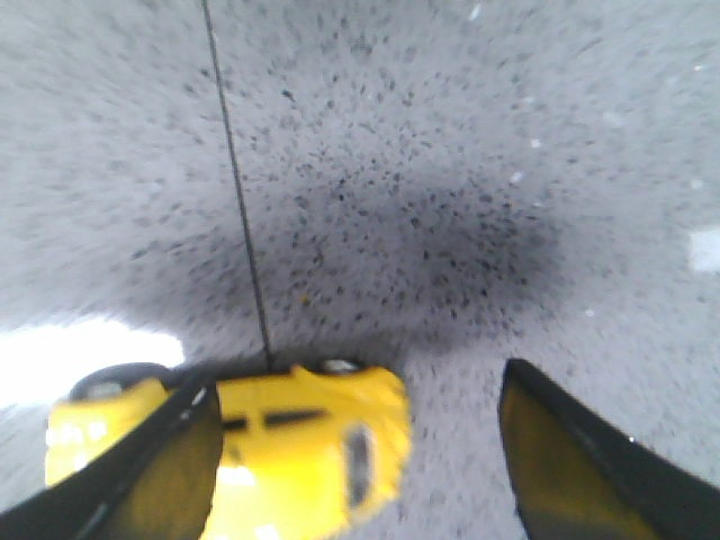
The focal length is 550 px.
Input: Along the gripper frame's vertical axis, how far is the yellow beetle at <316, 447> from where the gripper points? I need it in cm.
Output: Down: 2.5 cm
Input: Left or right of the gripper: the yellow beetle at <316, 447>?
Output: Left
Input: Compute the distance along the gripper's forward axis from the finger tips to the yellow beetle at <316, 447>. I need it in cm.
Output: 1.9 cm
